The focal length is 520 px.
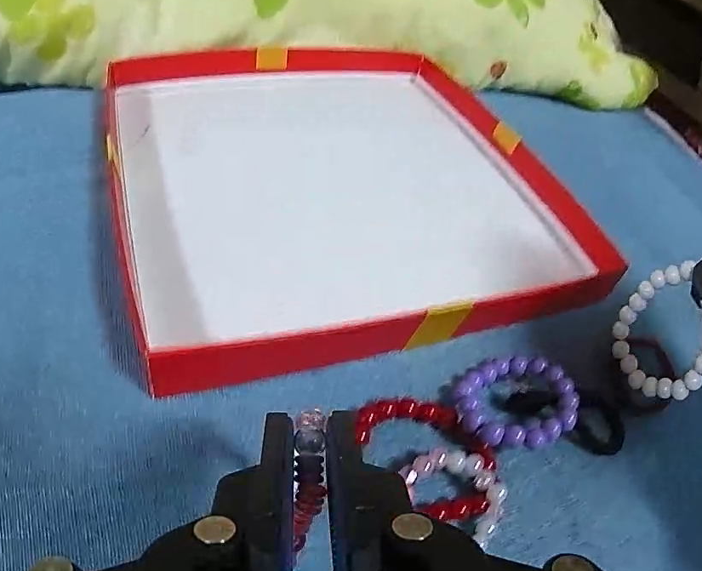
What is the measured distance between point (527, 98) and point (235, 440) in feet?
1.539

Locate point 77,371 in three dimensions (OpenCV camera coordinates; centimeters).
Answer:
(-11.2, 3.6, 19.3)

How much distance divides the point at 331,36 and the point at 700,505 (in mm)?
424

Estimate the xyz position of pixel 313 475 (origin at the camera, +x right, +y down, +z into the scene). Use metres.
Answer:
(-0.008, 0.045, 0.118)

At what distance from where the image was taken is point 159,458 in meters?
0.178

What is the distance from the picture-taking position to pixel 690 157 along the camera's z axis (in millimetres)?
559

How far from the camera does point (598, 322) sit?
0.933ft

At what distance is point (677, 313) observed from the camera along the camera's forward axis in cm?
31.2

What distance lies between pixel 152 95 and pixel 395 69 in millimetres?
207

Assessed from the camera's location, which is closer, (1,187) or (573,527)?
(573,527)

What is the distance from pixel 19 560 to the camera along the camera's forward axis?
0.136 meters

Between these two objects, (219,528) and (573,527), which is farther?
(573,527)

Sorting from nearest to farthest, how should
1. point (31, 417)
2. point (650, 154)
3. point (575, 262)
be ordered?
1. point (31, 417)
2. point (575, 262)
3. point (650, 154)

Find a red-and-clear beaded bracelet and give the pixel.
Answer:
(308, 488)

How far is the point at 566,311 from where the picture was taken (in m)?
0.283

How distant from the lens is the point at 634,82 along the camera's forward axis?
0.566 meters

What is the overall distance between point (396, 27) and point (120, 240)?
0.321 m

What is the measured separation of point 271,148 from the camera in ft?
1.066
